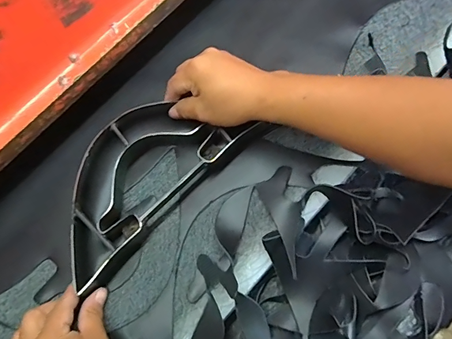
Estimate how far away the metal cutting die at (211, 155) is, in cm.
42.3
